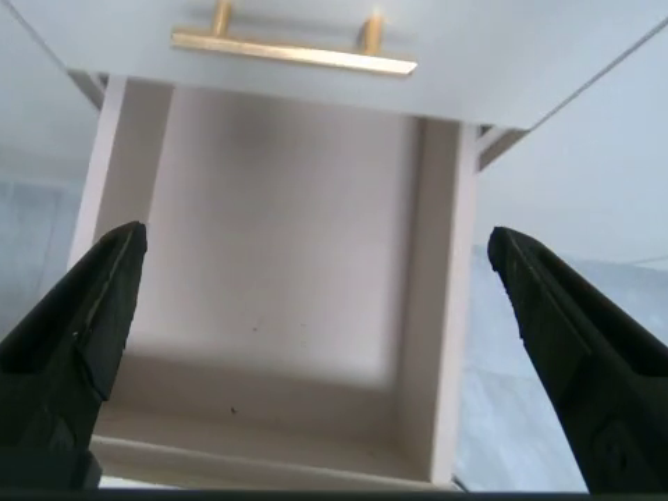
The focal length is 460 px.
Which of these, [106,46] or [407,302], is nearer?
[106,46]

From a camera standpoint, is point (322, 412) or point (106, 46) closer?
point (106, 46)

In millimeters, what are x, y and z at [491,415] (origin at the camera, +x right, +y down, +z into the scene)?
(301, 319, 913)

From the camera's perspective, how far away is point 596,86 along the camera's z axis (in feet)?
1.117

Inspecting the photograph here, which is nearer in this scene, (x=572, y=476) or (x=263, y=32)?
(x=263, y=32)

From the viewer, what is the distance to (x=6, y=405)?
0.213ft

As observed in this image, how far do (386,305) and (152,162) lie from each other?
12.56 inches

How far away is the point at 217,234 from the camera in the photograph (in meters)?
0.540

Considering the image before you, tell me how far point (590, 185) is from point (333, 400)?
15.03 inches

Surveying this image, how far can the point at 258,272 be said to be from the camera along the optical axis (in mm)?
537

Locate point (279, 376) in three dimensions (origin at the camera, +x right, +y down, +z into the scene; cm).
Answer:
(-6.4, 14.3, 51.5)

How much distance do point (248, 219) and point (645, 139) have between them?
397mm

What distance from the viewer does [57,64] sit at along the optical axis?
1.094 feet

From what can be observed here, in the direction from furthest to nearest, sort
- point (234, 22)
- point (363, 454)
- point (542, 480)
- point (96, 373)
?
point (542, 480) → point (363, 454) → point (234, 22) → point (96, 373)

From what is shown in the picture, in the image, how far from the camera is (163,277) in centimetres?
52.3

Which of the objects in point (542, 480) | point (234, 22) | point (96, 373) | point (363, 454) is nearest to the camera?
point (96, 373)

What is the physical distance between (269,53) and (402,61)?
0.087m

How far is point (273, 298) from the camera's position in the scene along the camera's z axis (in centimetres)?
53.3

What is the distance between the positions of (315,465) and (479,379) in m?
0.619

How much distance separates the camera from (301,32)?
0.288m

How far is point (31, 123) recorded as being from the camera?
0.455 m

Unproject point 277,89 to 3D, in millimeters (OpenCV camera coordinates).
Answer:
(-46, -129, 361)

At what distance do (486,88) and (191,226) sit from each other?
1.158 ft
